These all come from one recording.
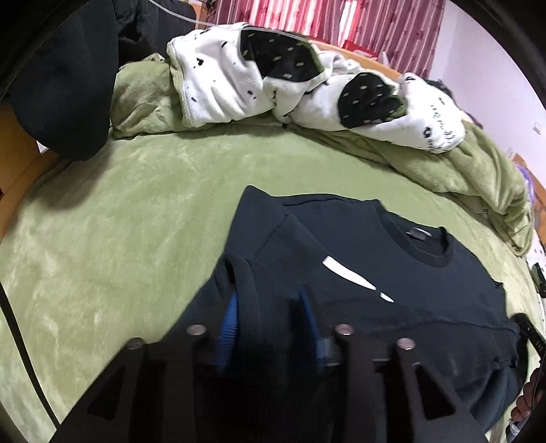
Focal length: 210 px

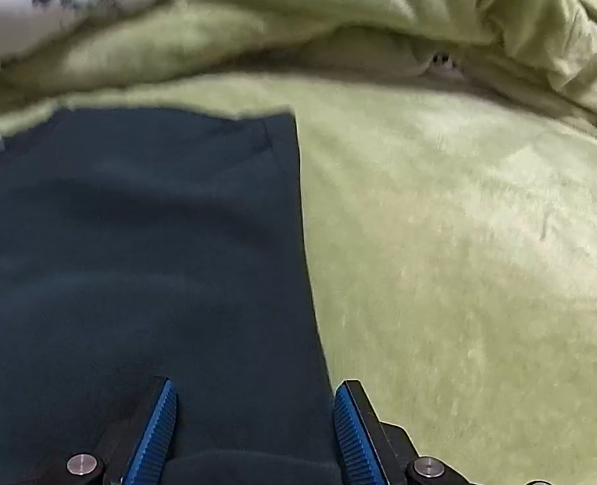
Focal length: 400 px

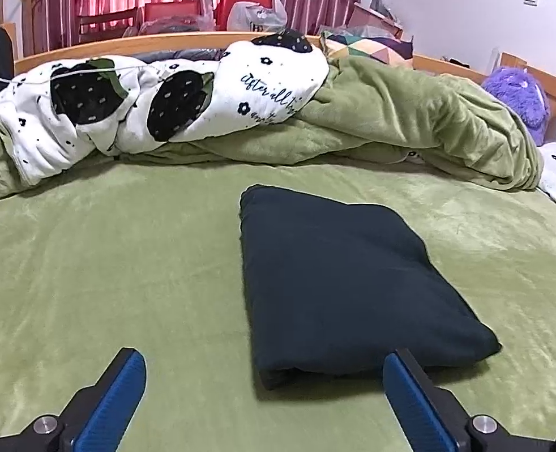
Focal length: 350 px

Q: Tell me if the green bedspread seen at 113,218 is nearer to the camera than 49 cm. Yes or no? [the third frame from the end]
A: yes
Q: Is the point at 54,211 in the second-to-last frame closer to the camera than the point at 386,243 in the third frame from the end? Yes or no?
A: yes
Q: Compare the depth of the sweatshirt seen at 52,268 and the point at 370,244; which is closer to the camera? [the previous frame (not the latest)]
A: the sweatshirt seen at 52,268
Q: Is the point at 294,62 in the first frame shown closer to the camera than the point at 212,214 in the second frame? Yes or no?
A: no
